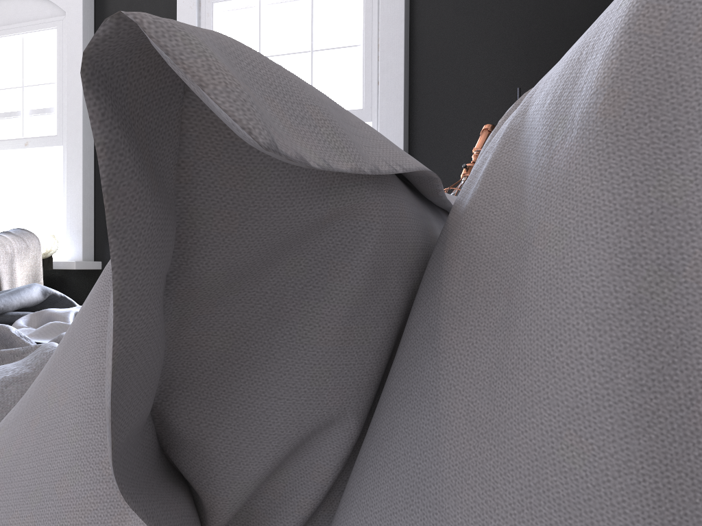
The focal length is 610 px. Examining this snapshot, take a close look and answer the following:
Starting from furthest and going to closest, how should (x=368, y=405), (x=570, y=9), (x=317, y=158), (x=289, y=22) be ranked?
(x=289, y=22) > (x=570, y=9) > (x=368, y=405) > (x=317, y=158)

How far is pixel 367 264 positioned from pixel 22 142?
5.91 m

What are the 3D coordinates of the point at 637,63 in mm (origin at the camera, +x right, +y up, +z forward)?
(112, 83, 237)

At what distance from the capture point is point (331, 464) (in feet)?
1.18

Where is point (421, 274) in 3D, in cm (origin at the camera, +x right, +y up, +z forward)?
(4, 0, 37)

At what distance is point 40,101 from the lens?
5.31 m

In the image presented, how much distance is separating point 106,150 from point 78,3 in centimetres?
582

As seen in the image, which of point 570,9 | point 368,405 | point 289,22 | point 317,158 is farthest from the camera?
point 289,22

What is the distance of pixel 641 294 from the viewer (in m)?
0.22

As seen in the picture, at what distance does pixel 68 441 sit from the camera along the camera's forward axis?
1.31 feet

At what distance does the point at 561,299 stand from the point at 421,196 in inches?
11.0

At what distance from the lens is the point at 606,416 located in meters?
0.22

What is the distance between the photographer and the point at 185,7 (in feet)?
15.5

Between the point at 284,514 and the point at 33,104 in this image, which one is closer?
the point at 284,514

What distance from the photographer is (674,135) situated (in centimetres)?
23

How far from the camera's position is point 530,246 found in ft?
0.89

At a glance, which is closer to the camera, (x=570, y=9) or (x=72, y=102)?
(x=570, y=9)

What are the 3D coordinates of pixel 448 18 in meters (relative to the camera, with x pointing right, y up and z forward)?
(0.67, 1.77, 4.18)

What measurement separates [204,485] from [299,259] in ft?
0.45

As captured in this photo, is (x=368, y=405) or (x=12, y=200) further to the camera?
(x=12, y=200)

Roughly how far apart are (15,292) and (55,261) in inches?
132

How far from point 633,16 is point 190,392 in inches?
10.9

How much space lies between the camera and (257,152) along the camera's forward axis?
26 cm
